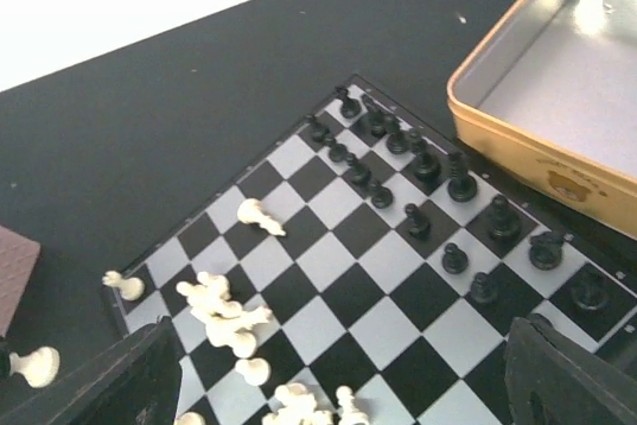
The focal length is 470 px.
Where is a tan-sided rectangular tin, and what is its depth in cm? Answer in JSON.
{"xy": [585, 93], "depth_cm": 31.9}
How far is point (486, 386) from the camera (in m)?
0.238
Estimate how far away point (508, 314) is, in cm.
25.2
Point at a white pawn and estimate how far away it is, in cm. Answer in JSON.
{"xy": [39, 368], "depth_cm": 23.4}
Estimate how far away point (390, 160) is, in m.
0.333
